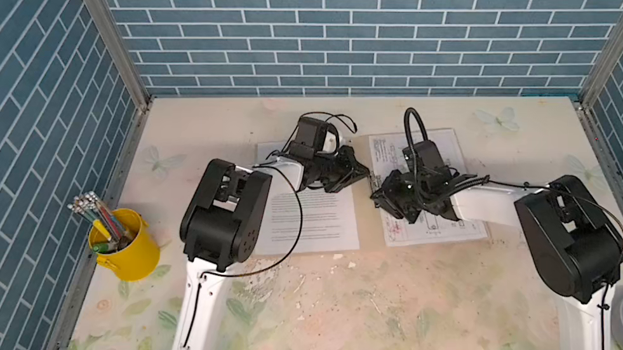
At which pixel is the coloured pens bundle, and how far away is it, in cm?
(87, 205), 82.7 cm
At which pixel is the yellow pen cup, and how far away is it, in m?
(133, 252), 0.842 m
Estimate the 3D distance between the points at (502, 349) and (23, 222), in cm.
87.4
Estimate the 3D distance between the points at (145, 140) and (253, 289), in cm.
49.6
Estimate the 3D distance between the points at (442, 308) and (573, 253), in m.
0.389
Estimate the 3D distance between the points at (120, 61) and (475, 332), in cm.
101.6
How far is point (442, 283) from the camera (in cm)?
91.6
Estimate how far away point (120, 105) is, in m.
1.185
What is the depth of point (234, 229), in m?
0.624
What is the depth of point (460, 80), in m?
1.242
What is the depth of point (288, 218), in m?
0.995
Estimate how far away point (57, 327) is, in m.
0.905
